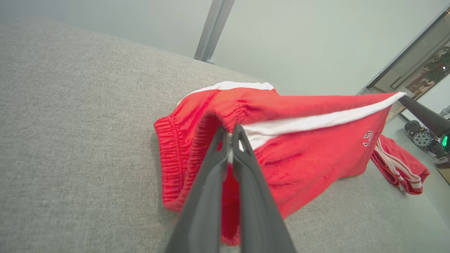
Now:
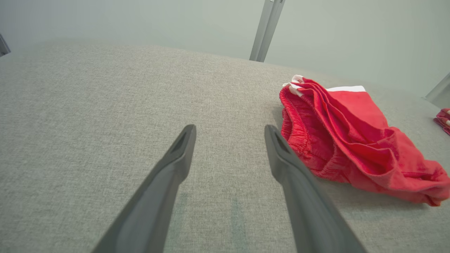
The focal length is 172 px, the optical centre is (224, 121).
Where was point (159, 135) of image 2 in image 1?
[34, 174]
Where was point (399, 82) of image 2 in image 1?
[326, 91]
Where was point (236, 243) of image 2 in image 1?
out of view
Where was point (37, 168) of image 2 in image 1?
out of view
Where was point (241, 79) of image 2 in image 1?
[175, 84]
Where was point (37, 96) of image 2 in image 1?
out of view
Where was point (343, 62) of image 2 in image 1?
[284, 68]
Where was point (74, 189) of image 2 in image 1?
out of view
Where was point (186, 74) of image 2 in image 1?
[100, 73]
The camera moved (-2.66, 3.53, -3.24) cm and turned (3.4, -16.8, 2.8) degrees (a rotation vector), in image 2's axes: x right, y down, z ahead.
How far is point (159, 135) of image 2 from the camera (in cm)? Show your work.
Same point in image 1: (34, 174)
Lens distortion: too large to triangulate
Depth by eye: about 17.4 cm
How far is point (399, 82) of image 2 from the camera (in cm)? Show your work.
Same point in image 1: (326, 91)
Lens distortion: too large to triangulate
Depth by eye: about 75.7 cm
